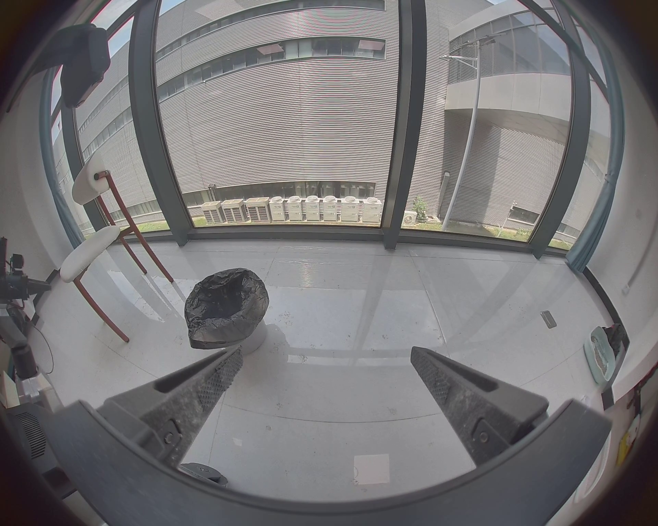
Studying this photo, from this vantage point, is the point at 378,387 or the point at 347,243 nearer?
the point at 378,387

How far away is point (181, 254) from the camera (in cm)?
100.6

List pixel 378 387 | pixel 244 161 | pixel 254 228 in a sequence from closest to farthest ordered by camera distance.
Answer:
1. pixel 378 387
2. pixel 244 161
3. pixel 254 228

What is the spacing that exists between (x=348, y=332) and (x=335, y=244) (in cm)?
55.6

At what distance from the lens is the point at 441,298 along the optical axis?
0.743 m

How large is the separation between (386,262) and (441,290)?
322 mm

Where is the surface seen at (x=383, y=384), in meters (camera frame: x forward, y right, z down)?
(0.498, 0.181, 0.390)

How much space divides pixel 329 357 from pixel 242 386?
0.317m

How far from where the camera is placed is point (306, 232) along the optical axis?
1071mm

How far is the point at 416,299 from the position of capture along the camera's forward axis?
2.462 ft

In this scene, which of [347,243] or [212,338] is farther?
[347,243]

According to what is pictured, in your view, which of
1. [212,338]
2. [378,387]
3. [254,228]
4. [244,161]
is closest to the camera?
[212,338]

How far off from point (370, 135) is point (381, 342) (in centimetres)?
97.0

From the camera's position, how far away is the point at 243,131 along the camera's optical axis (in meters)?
0.767

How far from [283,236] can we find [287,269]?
0.288 meters

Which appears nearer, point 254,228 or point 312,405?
point 312,405

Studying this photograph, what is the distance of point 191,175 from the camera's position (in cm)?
91.1

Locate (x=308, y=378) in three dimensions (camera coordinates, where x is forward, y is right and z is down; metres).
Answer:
(0.520, -0.063, 0.373)

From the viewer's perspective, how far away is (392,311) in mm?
707

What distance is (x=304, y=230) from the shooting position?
1.081 m

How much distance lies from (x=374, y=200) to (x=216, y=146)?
1.001 meters

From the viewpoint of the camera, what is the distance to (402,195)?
0.817 metres

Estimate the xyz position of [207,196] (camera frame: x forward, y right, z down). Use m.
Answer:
(1.007, -0.815, -0.463)
